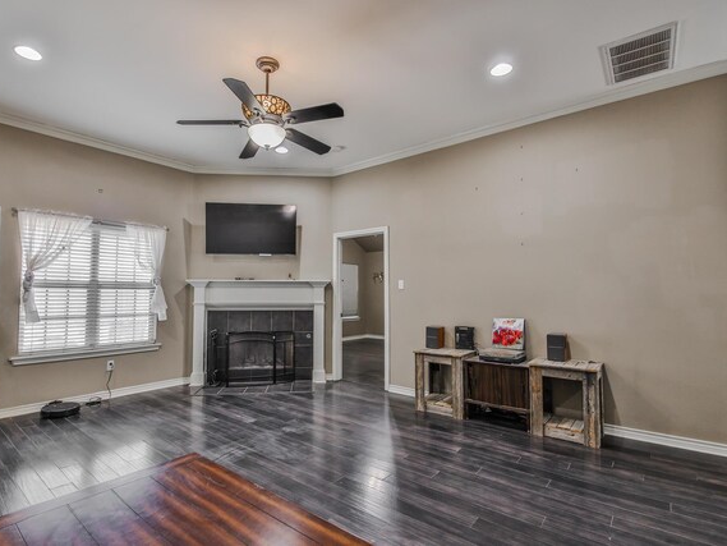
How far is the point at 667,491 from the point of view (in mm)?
2645

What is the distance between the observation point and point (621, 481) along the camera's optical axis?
2776 millimetres

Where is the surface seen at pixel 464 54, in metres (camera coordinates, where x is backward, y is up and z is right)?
(-3.11, 1.72, 0.79)

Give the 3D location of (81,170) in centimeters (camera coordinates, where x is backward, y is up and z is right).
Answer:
(-457, 123, -340)

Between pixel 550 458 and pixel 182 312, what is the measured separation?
188 inches

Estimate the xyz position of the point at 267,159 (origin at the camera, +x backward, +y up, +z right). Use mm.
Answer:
(-5381, 1582, -1340)

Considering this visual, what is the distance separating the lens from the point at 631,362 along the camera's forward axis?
363 cm

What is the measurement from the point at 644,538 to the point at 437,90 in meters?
3.55

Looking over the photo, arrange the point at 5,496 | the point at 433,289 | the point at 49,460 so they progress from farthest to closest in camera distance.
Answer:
the point at 433,289
the point at 49,460
the point at 5,496

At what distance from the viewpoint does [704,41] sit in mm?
3024

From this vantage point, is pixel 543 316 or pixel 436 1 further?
pixel 543 316

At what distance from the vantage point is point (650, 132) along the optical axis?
362cm

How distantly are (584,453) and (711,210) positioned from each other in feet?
7.46

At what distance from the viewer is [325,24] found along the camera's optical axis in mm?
2733

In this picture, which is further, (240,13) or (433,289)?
(433,289)

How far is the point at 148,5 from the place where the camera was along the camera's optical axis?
252 centimetres

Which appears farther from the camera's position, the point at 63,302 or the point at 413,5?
the point at 63,302

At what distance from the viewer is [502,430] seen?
376 centimetres

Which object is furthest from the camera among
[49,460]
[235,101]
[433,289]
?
[433,289]

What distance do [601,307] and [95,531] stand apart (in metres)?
4.06

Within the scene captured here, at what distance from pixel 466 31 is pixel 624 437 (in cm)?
367

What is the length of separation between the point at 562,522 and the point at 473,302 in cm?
254

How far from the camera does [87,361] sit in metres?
4.54
